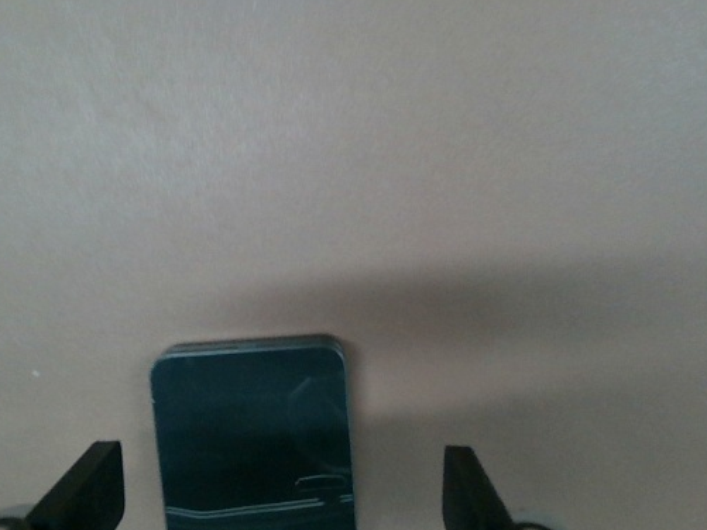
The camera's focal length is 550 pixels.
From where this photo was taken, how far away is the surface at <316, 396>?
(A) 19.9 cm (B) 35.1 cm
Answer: A
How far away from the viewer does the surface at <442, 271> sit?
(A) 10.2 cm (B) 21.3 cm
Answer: B
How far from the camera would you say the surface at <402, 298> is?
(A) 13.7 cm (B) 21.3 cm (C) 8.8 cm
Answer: B
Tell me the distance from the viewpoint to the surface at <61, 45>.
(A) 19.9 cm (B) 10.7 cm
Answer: A
